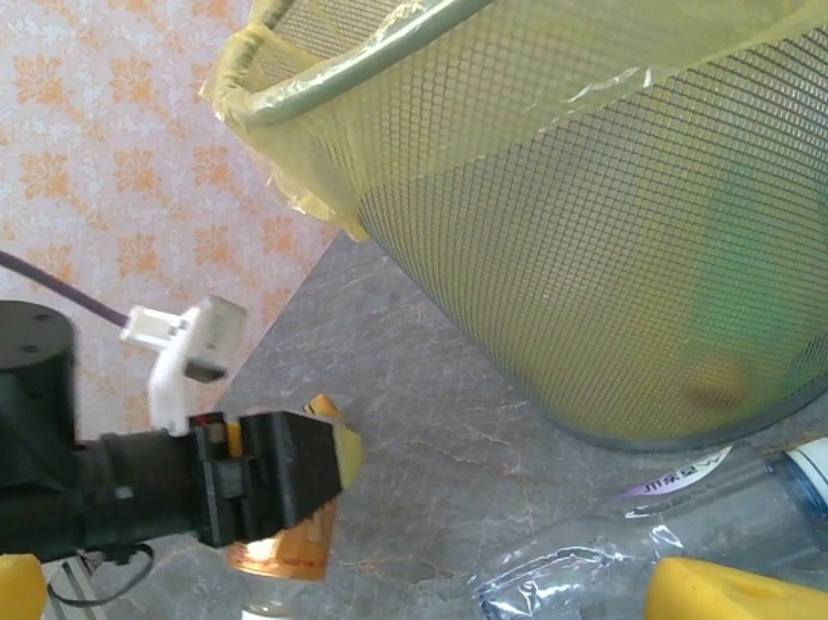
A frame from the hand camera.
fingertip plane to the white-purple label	15.6 cm
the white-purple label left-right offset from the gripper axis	Right: 16.5 cm
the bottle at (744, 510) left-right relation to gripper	Right
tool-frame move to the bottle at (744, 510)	Right: 17.1 cm; down: 9.6 cm; forward: 13.2 cm
